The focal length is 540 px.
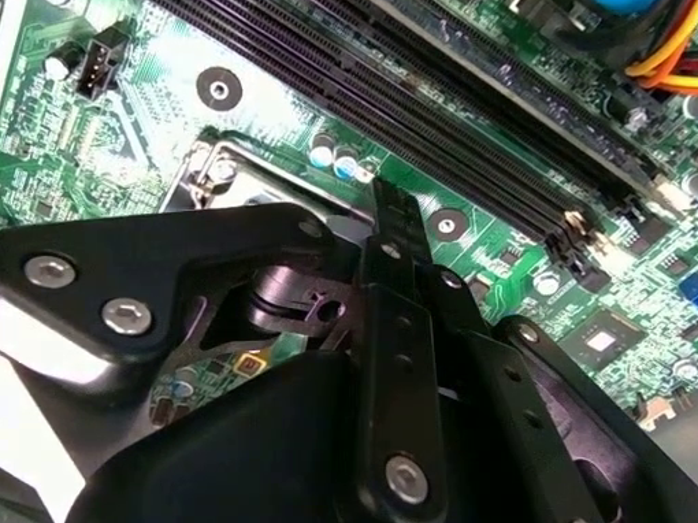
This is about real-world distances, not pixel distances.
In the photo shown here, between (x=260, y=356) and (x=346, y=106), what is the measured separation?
98mm

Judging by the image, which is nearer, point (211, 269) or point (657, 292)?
point (211, 269)

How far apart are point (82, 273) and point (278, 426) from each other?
34mm

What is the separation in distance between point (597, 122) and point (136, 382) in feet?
0.398

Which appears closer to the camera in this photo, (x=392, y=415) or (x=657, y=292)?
(x=392, y=415)

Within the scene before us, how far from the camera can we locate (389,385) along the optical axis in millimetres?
77

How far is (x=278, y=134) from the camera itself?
14.8cm

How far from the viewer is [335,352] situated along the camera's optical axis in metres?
0.089

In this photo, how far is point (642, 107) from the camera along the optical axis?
0.127 metres

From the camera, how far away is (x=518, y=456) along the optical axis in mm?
76

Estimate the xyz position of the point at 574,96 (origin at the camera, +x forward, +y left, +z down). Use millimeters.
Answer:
(138, -58, -43)

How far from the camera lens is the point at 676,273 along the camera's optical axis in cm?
16.7

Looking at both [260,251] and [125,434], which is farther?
[260,251]

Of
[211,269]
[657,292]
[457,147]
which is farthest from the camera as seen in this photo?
[657,292]

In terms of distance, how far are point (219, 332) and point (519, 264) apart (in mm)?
101

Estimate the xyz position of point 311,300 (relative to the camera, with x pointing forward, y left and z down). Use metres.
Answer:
(0.115, 0.008, 0.008)

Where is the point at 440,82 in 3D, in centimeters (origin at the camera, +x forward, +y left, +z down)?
(13.2, -2.2, -4.4)

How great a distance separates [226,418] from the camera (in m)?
0.068

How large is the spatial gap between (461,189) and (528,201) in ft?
0.062

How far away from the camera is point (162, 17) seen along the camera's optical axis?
13.0 cm

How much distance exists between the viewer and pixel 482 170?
14.5cm

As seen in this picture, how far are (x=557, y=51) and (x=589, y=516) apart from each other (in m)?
0.106

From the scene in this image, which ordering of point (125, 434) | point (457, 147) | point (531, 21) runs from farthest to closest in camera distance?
point (457, 147) > point (531, 21) > point (125, 434)
